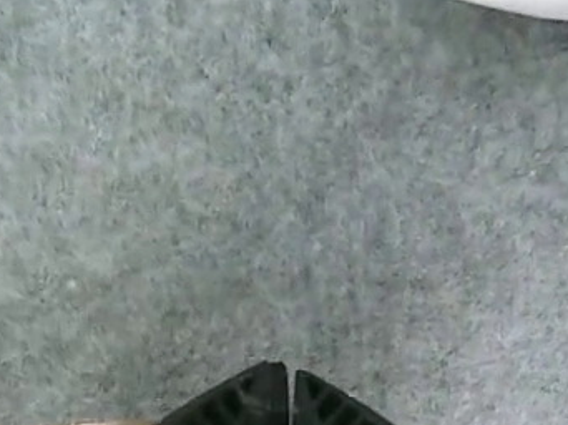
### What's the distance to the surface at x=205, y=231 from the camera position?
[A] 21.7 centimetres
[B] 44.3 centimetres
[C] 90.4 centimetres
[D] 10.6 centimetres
A

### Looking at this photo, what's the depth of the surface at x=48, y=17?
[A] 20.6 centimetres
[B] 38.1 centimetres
A

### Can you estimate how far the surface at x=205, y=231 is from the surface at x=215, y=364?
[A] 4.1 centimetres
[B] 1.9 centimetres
A

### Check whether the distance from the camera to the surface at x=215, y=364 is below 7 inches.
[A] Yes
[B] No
B

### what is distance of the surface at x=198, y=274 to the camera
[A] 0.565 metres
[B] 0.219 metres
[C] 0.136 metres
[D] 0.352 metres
B

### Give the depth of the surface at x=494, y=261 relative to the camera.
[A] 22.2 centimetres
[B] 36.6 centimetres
A

